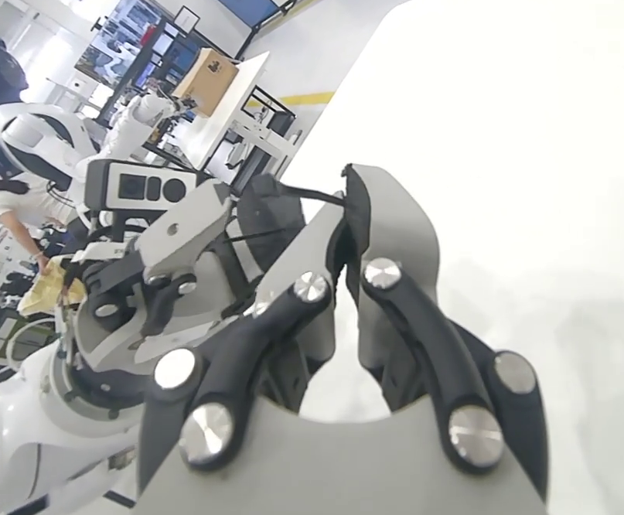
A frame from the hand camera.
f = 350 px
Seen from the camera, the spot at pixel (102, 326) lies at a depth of 0.214 m.
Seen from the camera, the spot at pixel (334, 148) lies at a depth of 0.524 m.
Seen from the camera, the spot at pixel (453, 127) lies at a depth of 0.333 m.
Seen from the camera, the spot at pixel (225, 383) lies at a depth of 0.074 m.
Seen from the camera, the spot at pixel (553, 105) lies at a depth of 0.245 m.
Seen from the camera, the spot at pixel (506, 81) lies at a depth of 0.293 m.
